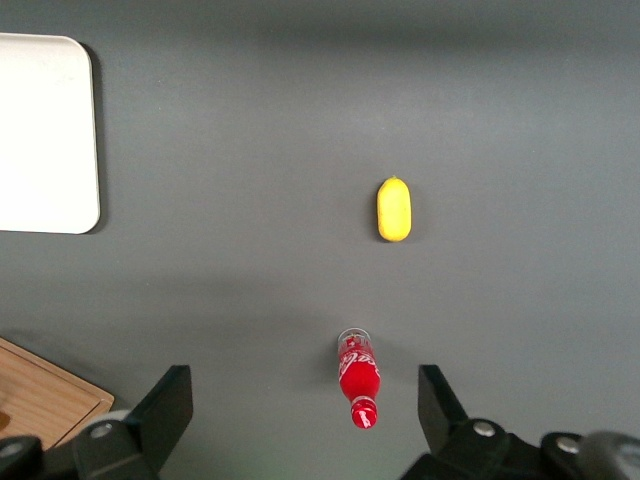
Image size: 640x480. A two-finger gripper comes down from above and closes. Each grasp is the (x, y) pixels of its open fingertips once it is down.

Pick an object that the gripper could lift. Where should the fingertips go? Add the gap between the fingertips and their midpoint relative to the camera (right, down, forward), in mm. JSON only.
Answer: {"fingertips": [[369, 209], [414, 207]], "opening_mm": 64, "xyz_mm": [94, -45, 543]}

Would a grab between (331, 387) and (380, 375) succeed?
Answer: No

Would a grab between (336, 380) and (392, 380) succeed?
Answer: No

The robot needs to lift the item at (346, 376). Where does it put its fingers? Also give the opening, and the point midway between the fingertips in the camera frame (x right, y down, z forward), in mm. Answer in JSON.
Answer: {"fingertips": [[332, 397], [393, 399]], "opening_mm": 69, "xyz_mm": [43, 180, 436]}

